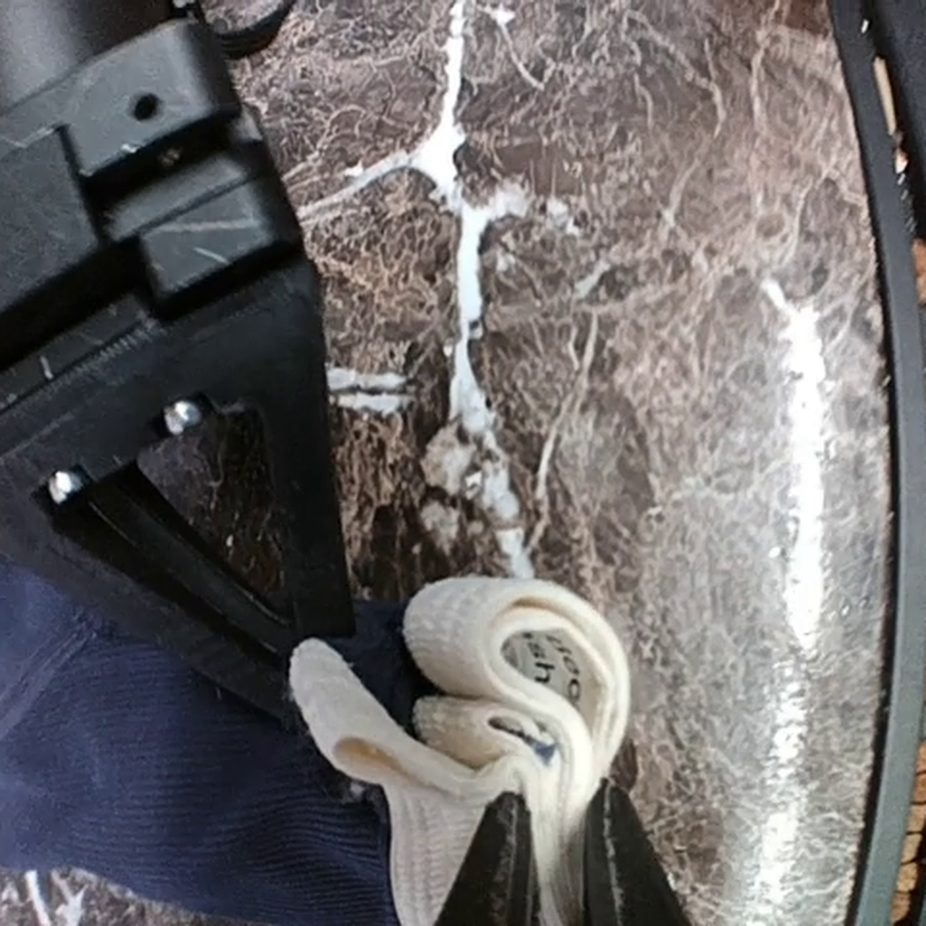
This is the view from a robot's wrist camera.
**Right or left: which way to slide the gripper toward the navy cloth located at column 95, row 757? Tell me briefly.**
Left, as far as I can tell.

